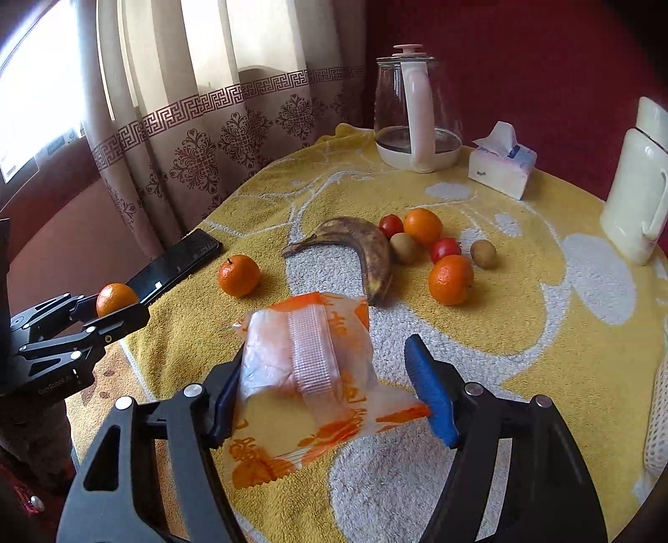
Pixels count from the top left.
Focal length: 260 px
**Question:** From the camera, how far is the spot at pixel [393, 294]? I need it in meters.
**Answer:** Roughly 0.211 m.

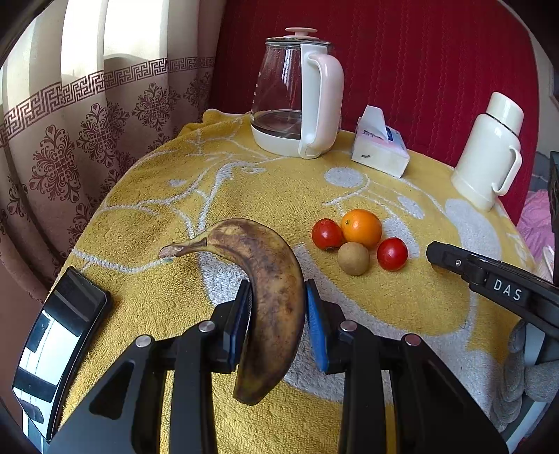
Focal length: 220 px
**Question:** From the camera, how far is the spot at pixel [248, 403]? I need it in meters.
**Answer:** Roughly 0.078 m.

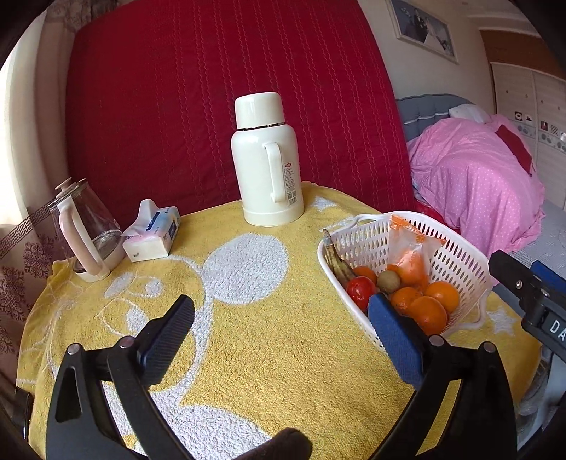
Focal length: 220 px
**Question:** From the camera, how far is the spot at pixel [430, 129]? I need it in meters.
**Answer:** Roughly 1.102 m.

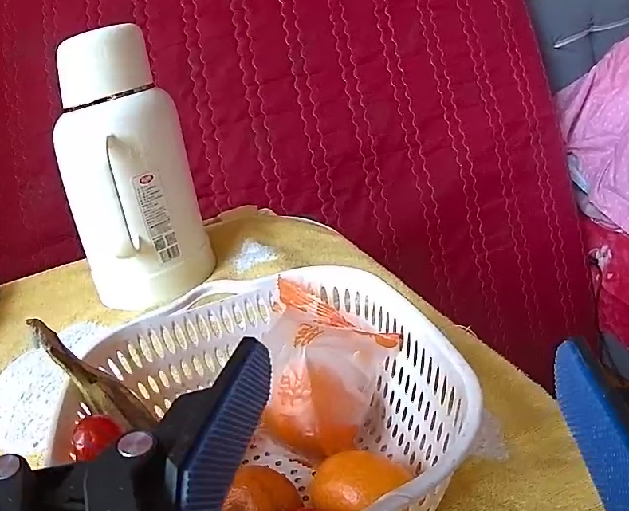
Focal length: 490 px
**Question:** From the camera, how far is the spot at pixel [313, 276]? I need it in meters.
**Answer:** Roughly 0.260 m.

